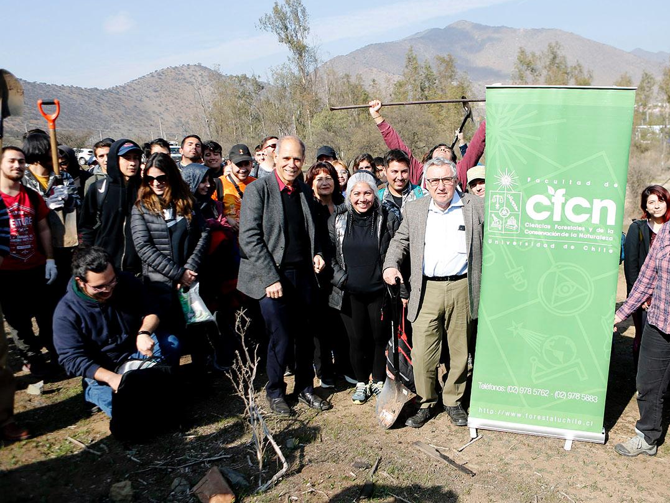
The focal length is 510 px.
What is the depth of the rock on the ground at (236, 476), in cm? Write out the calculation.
Edge pixels: (219, 469), (249, 485)
True span: about 21.4 cm
Span in the image = sqrt((249 - 219)^2 + (485 - 469)^2) = 34 px
Depth = focal length * true span / span in the image = 510 * 21.4 / 34 = 321.0 cm
